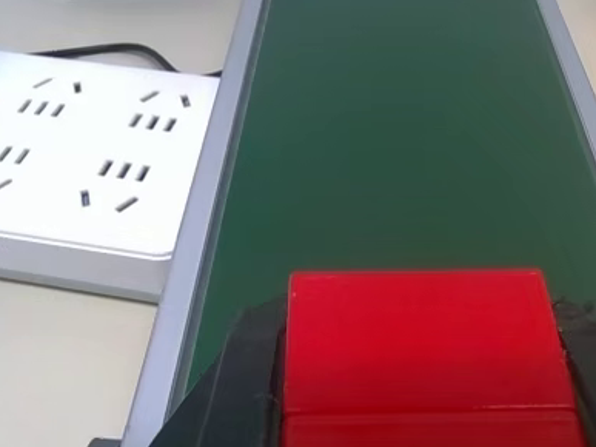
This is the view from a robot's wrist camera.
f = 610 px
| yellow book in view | false |
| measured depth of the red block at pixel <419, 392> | 0.065m |
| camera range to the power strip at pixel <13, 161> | 0.211m |
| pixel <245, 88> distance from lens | 0.156m |
